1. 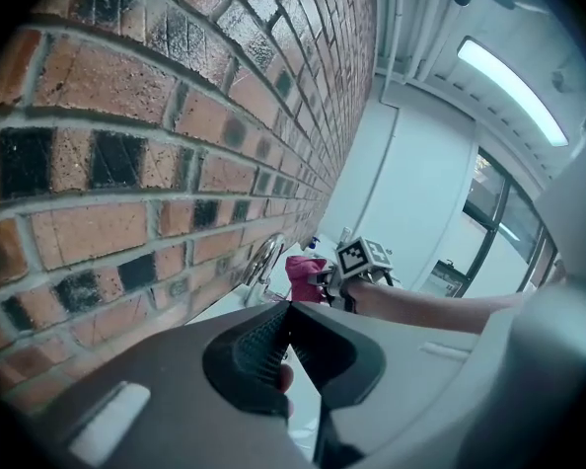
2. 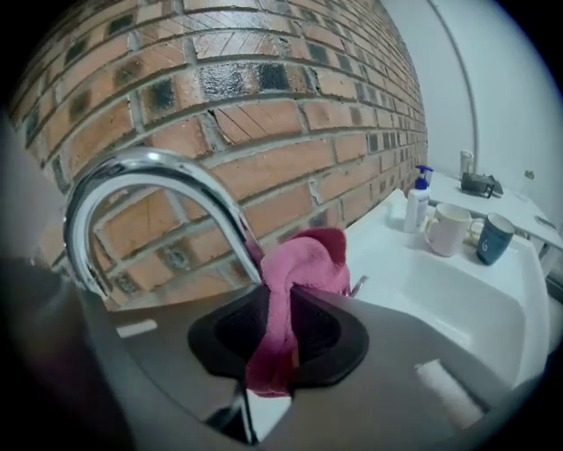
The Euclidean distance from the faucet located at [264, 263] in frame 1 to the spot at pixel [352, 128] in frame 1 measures 1312 mm.
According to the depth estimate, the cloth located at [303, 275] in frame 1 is 371 mm from the camera.
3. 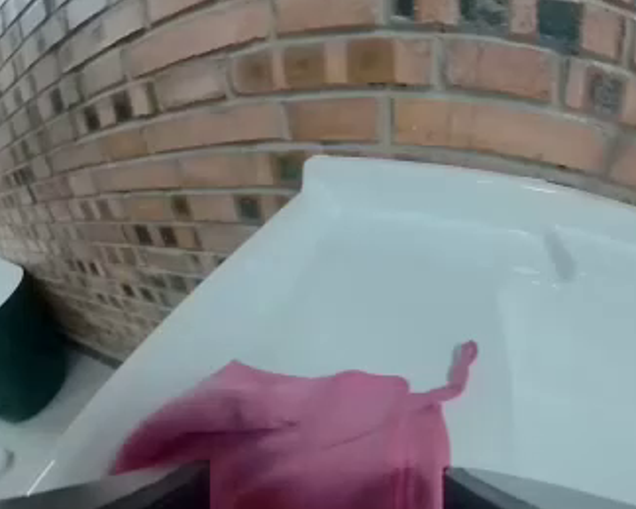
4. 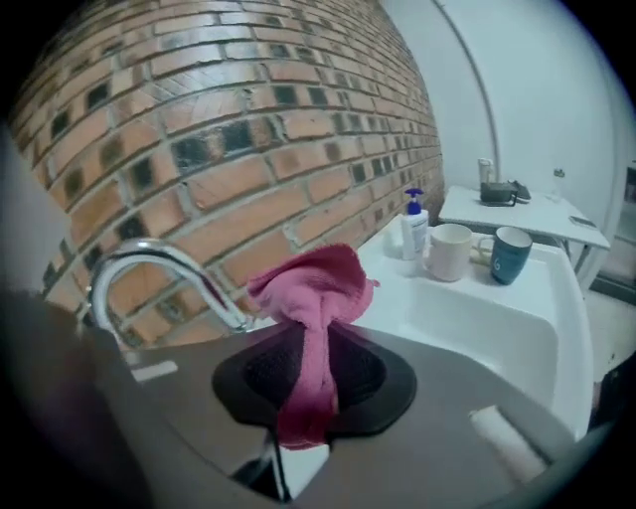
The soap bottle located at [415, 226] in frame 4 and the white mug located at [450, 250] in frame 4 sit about 99 mm from each other.
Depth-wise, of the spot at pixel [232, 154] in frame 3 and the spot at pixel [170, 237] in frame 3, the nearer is the spot at pixel [232, 154] in frame 3.
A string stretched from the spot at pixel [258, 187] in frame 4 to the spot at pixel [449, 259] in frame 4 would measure 350 mm.
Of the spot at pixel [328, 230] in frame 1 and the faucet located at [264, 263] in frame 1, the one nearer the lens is the faucet located at [264, 263] in frame 1.
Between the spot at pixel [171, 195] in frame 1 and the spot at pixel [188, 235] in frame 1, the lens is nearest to the spot at pixel [171, 195] in frame 1.
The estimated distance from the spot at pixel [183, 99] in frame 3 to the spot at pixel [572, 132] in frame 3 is 479 mm.
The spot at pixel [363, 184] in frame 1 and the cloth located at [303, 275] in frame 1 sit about 1407 mm from each other.
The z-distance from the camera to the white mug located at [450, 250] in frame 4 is 217 mm.
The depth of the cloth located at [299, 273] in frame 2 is 102 mm.
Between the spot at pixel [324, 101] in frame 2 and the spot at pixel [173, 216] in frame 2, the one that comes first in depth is the spot at pixel [173, 216] in frame 2.
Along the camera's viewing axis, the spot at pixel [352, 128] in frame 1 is 1015 mm out.
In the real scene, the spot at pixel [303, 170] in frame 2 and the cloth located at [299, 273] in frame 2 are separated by 149 mm, point to point.
